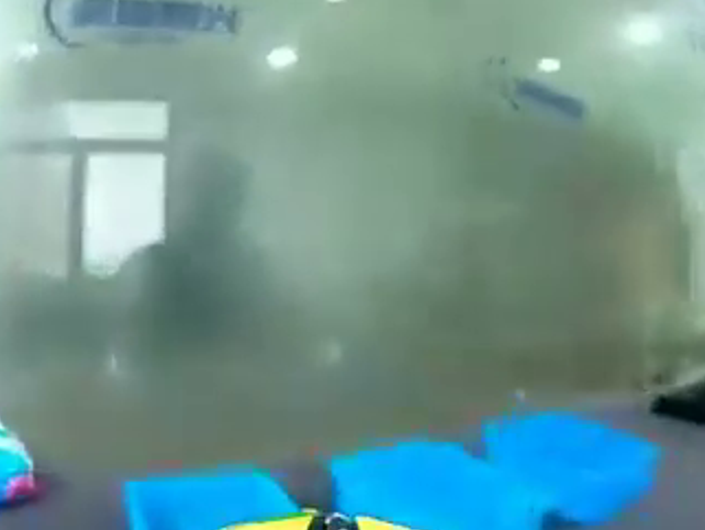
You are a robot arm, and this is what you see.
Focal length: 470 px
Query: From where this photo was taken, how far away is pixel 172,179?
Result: Around 0.468 meters.
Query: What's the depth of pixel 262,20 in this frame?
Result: About 0.510 meters.
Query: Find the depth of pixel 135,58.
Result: It's about 0.446 meters away.
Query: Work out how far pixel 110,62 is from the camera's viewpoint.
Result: The depth is 0.435 meters.
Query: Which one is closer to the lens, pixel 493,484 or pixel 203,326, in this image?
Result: Pixel 493,484.
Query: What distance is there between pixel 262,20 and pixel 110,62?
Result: Roughly 0.187 meters in a straight line.
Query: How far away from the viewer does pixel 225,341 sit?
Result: Pixel 225,341 sits about 0.491 meters away.
